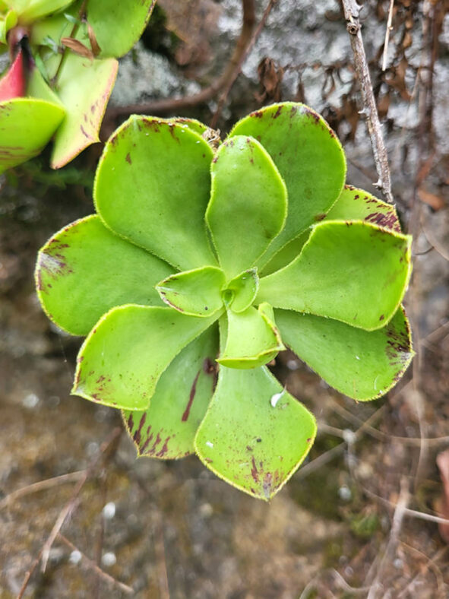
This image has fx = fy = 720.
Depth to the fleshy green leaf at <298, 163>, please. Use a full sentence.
The fleshy green leaf at <298, 163> has a depth from the camera of 26.5 centimetres.

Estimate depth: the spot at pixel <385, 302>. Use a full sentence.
The camera sees the spot at pixel <385, 302> at a depth of 24.2 centimetres.

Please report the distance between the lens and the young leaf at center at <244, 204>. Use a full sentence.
Along the camera's viewing axis, the young leaf at center at <244, 204> is 26.5 centimetres out.

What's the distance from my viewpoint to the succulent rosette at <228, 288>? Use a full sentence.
The image puts the succulent rosette at <228, 288> at a depth of 27.5 centimetres.

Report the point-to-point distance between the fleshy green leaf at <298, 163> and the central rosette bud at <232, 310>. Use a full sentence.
A string stretched from the fleshy green leaf at <298, 163> to the central rosette bud at <232, 310> would measure 6.0 centimetres.

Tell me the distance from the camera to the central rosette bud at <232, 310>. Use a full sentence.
The camera sees the central rosette bud at <232, 310> at a depth of 27.3 centimetres.

